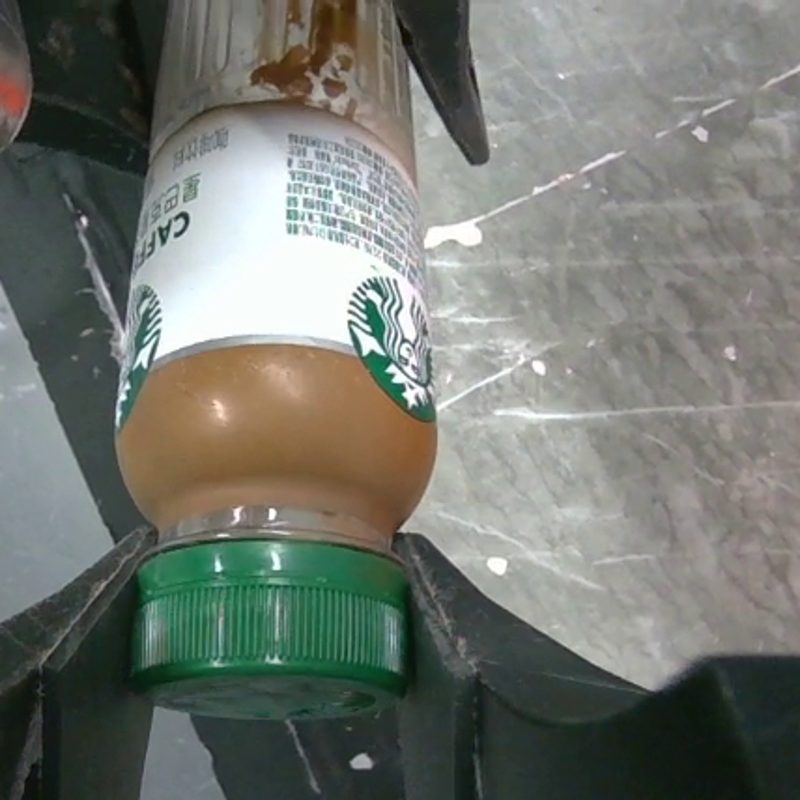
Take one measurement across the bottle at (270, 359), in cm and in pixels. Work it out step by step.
Physical size ≈ 5.0 cm
Endpoints: (128, 359), (430, 359)
Apparent size = 430 − 128 = 302 px
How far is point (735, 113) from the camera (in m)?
0.41
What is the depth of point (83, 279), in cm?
45.9
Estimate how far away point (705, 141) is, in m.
0.41
